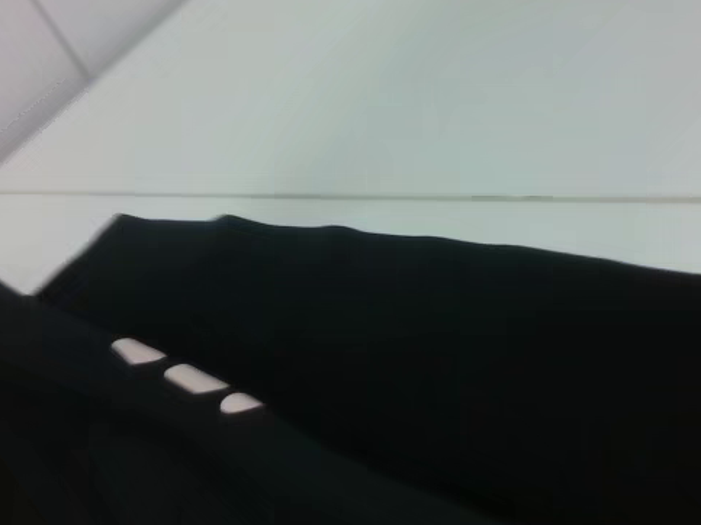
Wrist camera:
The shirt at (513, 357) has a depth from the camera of 35.5 cm.
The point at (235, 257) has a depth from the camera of 51.9 cm.
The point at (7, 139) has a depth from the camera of 89.6 cm.
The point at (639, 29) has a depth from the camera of 51.8 cm.
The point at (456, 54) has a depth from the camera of 60.1 cm.
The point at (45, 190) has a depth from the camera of 75.1 cm.
